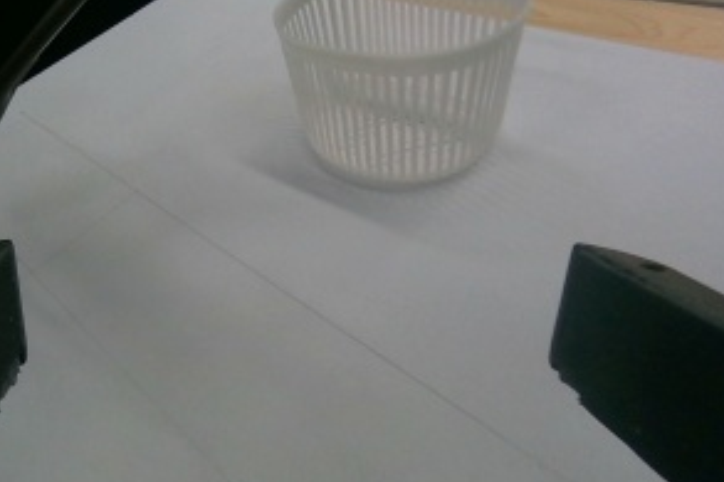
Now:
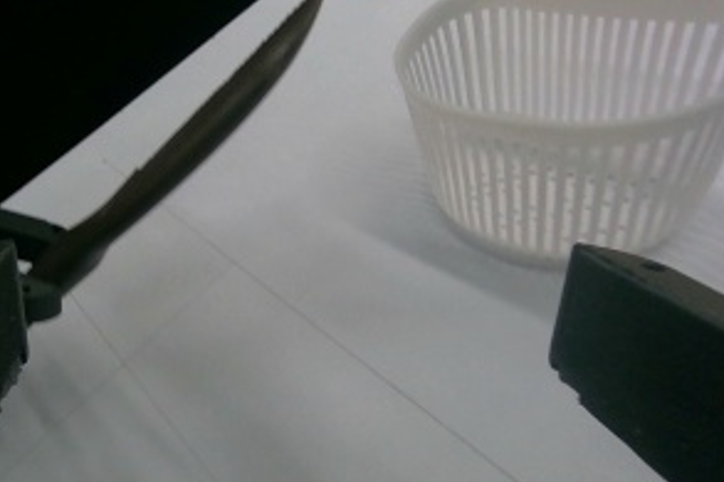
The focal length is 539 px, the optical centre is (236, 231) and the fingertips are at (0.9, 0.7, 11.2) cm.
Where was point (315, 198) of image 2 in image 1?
[209, 142]
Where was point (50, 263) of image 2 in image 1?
out of view
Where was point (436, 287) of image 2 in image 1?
[302, 206]
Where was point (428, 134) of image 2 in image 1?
[299, 80]
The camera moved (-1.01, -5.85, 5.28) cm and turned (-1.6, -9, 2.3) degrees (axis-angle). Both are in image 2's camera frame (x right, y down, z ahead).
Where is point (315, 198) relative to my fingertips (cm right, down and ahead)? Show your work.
Same point in image 1: (209, 142)
Lens distortion: small
Without the rotation = (209, 142) rotated by (1.6, 9, -2.3) degrees = (290, 126)
Parallax in y = 126 - 198 = -72 px
Pixels from centre = 126 - 231 = -105 px
Depth = (focal length · move down - pixels from centre · move ahead) / parallax = (539 · (-5.85) - (-105) · 5.28) / (-72) = (-3153.15 - (-554.4)) / (-72) = -2598.75 / (-72) = 36.1 cm
Right of the camera = (x - centre x) · depth / focal length = (315 - 236) · 36.1 / 539 = 5.3 cm
Down from the camera = (y - centre y) · depth / focal length = (198 - 231) · 36.1 / 539 = -2.2 cm
Offset = (right, down, depth) - fingertips = (5.3, -2.2, 36.1) - (0.9, 0.7, 11.2) = (4.4, -2.9, 24.9) cm
If I closed now, would that point be between the fingertips? no
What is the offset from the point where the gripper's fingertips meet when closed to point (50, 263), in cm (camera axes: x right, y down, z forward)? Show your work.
Same point in image 1: out of view, so can't triangulate
Depth ≈ 19.7 cm
Right of the camera = (x - centre x) · depth / focal length = (50 - 236) · 19.7 / 539 = -6.8 cm
Down from the camera = (y - centre y) · depth / focal length = (263 - 231) · 19.7 / 539 = 1.2 cm
Offset = (right, down, depth) - fingertips = (-6.8, 1.2, 19.7) - (0.9, 0.7, 11.2) = (-7.7, 0.5, 8.5) cm
If I closed now, would that point be between the fingertips? no
